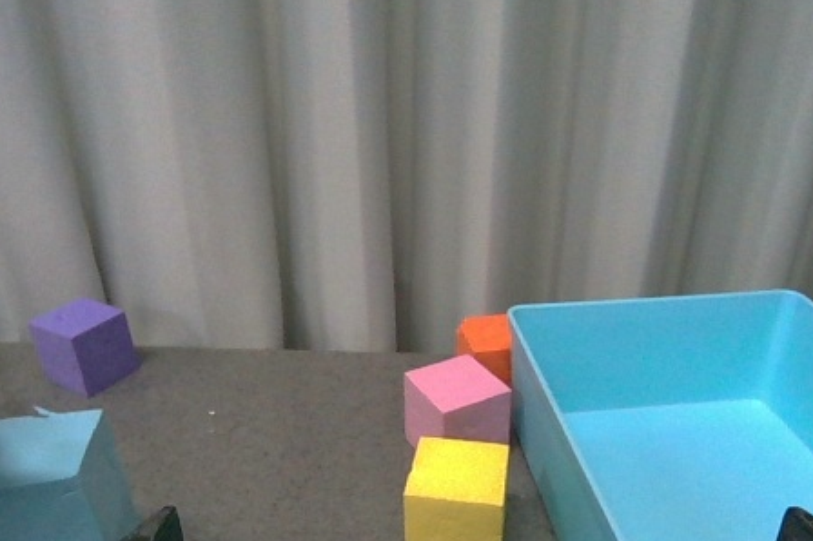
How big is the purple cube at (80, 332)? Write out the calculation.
Physical span ≈ 8.5 cm
Edge pixels: (69, 302), (102, 388)
Span in the image = √((102 − 69)² + (388 − 302)²) = 92 px
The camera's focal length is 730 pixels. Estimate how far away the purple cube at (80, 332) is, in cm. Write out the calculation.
Distance = focal length × physical span / span in the image = 730 × 8.5 / 92 = 67.4 cm
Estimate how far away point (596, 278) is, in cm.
69.5
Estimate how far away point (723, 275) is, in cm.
69.9
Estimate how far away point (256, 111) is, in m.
0.61
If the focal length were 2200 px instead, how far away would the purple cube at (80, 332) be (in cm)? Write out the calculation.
Distance = focal length × physical span / span in the image = 2200 × 8.5 / 92 = 203.3 cm
